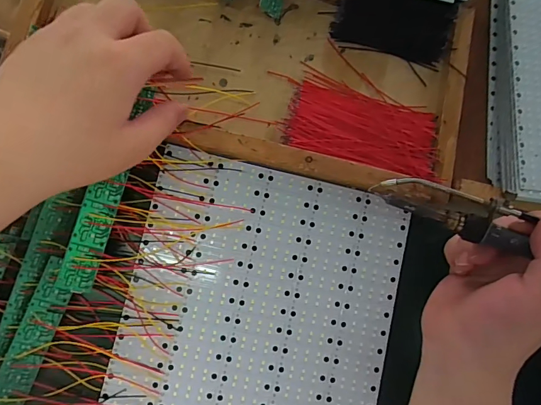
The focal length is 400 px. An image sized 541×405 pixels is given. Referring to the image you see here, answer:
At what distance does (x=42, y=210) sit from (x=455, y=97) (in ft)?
1.20

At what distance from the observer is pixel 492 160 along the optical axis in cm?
37.6

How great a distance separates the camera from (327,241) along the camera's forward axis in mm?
362

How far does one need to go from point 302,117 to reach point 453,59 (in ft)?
0.50

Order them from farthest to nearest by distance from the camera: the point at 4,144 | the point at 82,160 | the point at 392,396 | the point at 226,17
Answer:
the point at 226,17 > the point at 392,396 > the point at 82,160 > the point at 4,144

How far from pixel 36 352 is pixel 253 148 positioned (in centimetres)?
23.6

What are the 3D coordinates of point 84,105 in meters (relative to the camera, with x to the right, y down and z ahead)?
(-0.106, -0.055, 0.231)

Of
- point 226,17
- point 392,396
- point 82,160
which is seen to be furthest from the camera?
point 226,17

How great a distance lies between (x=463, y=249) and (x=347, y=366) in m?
0.14

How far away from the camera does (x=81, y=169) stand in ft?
0.80

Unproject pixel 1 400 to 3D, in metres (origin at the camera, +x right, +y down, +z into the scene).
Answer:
(-0.207, 0.153, 0.311)

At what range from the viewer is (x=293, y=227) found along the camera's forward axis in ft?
1.18

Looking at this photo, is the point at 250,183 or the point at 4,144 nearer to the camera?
the point at 4,144

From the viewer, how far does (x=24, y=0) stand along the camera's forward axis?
343 mm

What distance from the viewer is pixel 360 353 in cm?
35.5

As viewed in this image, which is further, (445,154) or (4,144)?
(445,154)

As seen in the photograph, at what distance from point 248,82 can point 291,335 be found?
0.23 metres

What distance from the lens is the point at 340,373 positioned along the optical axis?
352mm

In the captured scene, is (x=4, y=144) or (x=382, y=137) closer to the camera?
(x=4, y=144)

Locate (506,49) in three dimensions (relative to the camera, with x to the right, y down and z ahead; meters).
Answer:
(0.224, -0.145, 0.383)

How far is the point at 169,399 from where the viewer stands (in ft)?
1.10

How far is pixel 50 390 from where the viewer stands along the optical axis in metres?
0.32

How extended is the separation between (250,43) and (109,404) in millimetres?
336
